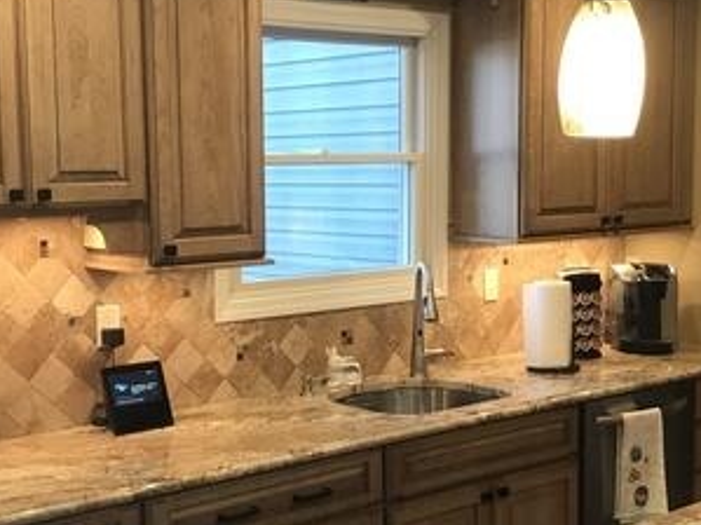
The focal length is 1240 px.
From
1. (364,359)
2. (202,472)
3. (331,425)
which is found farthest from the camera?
(364,359)

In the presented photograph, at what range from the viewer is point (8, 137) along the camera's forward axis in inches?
118

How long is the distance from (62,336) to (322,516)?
88 centimetres

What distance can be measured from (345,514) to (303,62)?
156cm

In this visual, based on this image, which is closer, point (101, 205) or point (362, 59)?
point (101, 205)

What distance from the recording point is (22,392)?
3.36 meters

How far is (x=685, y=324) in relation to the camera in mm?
5076

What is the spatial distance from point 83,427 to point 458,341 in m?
1.62

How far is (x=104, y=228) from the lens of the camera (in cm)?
329

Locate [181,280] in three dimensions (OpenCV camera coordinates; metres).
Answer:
(-0.51, 0.05, 3.73)

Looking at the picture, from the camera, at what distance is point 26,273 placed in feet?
11.1

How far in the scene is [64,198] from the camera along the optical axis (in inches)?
122

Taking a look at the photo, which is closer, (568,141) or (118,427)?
(118,427)

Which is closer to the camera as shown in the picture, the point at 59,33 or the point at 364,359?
the point at 59,33

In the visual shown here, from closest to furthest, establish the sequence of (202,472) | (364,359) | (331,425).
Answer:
1. (202,472)
2. (331,425)
3. (364,359)

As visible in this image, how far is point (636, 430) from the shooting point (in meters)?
4.09

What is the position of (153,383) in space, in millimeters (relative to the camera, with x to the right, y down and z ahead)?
(-558, 342, 3490)

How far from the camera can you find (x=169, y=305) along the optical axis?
3.70 metres

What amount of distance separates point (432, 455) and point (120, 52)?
1.42m

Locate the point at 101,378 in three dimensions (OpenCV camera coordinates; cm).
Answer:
(-70, 33, 346)

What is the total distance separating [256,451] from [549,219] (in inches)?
65.7

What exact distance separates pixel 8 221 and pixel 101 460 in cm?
71

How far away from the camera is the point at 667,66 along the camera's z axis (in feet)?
15.8
